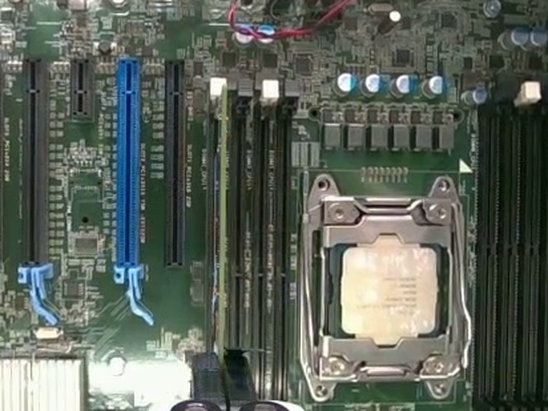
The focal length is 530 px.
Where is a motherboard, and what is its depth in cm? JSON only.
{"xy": [107, 319], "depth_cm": 23.5}
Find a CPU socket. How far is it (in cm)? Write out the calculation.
Position in the image: (387, 293)
Edges: (381, 197), (386, 381)
Apparent size = sqrt((386 - 381)^2 + (381 - 197)^2) = 184 px
Real size ≈ 8.3 cm
Distance = focal length * real size / apparent size = 530 * 8.3 / 184 = 23.9 cm
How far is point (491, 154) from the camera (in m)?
0.237
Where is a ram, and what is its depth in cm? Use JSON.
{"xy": [221, 213], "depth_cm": 23.0}
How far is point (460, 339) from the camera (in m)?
0.239
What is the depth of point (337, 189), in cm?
23.7
